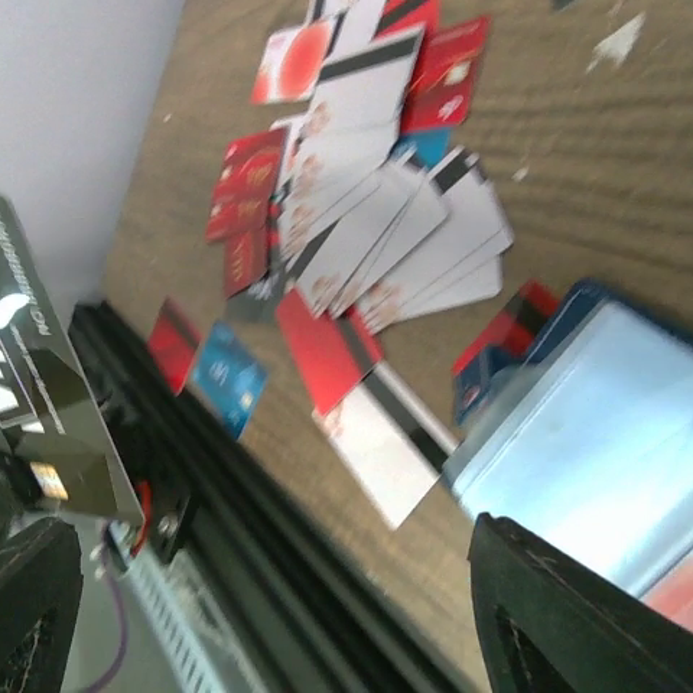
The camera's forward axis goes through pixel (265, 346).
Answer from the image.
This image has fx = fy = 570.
from the fingertips to the light blue VIP card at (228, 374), what's the x, y, z offset in cm? axes are x right, y down, z forward.
-2.8, -1.4, 31.1
